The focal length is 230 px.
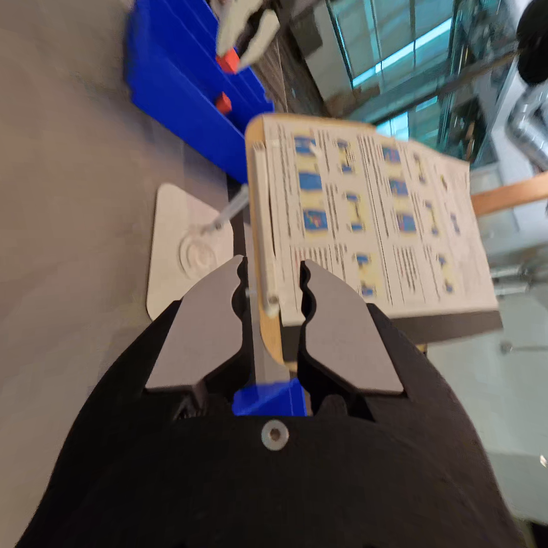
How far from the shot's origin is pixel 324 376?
0.068 m

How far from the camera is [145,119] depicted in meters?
0.364

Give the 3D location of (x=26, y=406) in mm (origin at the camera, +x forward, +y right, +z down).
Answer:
(200, -216, 115)

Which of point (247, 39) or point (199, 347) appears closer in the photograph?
point (199, 347)

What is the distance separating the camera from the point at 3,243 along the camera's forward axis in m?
0.208

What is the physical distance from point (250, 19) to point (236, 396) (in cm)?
55.8

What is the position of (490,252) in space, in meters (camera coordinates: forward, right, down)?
(3.036, 2.855, -0.285)

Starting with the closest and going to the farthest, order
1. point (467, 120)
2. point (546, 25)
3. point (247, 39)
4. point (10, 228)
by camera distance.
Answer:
point (10, 228)
point (247, 39)
point (546, 25)
point (467, 120)

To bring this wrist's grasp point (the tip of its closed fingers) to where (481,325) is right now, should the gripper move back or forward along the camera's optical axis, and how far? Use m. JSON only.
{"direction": "forward", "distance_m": 0.215}

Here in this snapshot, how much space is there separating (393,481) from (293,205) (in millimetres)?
287

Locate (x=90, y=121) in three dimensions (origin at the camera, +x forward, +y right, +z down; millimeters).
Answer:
(293, -233, -195)

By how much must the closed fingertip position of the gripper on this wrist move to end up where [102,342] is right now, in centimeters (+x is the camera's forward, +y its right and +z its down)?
(11.2, -19.2, 8.4)

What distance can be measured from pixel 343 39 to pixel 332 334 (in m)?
6.760

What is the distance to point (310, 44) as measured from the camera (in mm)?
4353

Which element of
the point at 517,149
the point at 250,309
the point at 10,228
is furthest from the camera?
the point at 517,149

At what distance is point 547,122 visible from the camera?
2.404 metres

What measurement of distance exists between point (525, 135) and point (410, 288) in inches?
151.80

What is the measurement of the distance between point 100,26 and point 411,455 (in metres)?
0.560

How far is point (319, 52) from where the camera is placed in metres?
4.682

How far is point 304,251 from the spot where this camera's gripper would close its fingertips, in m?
0.150

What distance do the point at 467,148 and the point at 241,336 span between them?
18.585 ft

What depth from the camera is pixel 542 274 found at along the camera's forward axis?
2915 mm

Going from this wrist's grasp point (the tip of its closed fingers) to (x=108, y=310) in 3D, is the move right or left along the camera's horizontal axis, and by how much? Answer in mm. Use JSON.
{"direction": "left", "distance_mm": 194}

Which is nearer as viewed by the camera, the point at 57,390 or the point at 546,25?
the point at 57,390

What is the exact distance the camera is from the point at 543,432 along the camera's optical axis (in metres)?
3.024

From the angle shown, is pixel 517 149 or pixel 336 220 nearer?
pixel 336 220

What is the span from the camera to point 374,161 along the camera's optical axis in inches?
13.65
